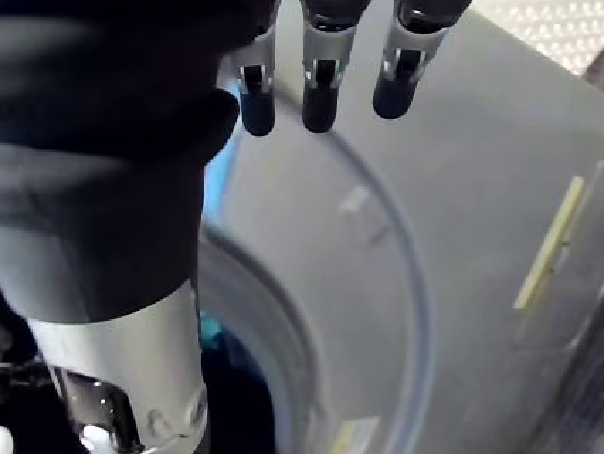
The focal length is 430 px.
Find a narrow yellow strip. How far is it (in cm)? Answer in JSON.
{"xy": [538, 274], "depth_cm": 31.6}
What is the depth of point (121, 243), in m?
0.06
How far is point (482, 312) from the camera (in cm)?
30.2
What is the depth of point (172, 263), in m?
0.07
